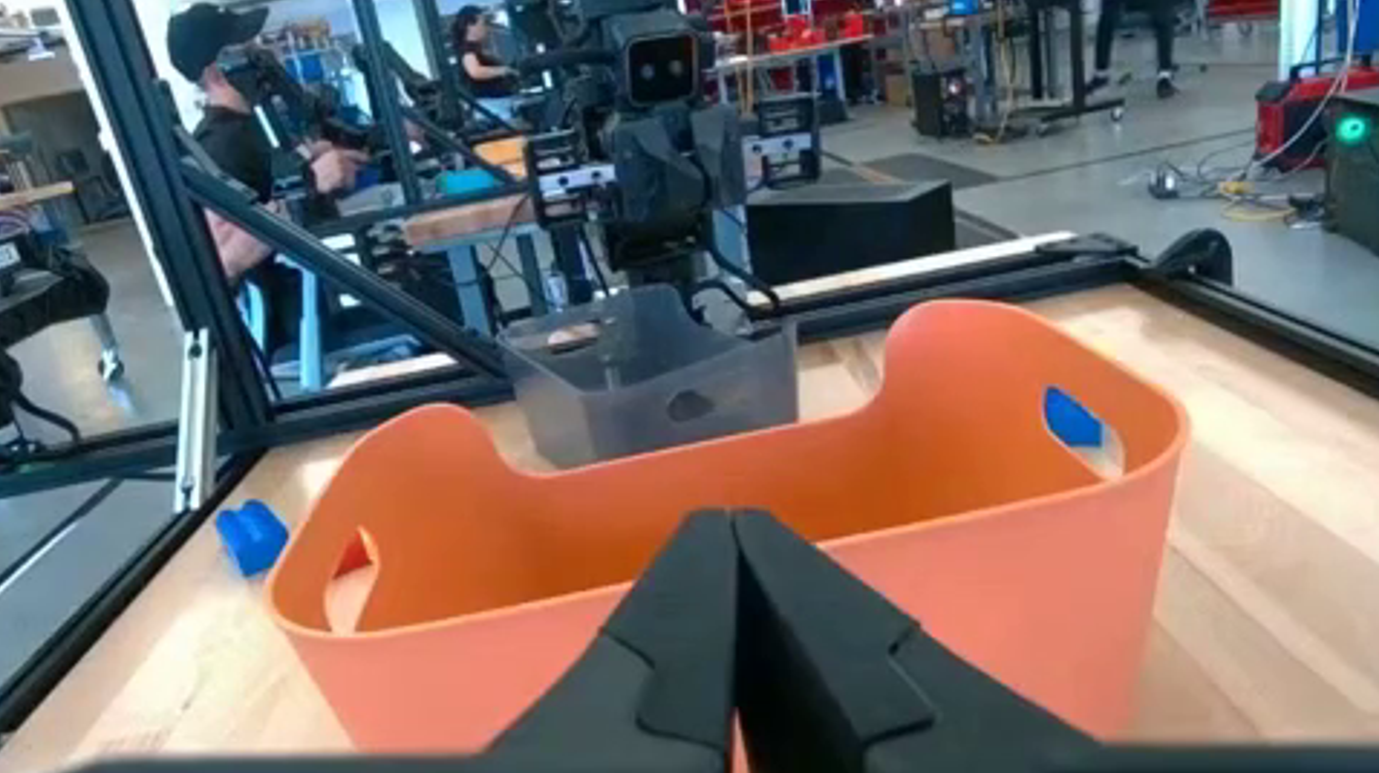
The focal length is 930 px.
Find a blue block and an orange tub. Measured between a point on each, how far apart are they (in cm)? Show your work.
Blue block: pixel (255, 537), depth ~ 55.9 cm
Orange tub: pixel (933, 486), depth ~ 41.0 cm
Gap in the image plane ~ 36.8 cm
Depth gap = 55.9 - 41.0 = 14.9 cm
Total distance = sqrt(gap in the image plane**2 + depth gap**2) = sqrt(36.8**2 + 14.9**2) = 39.7 cm
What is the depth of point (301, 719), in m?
0.410
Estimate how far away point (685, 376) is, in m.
0.512
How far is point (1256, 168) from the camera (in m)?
4.106
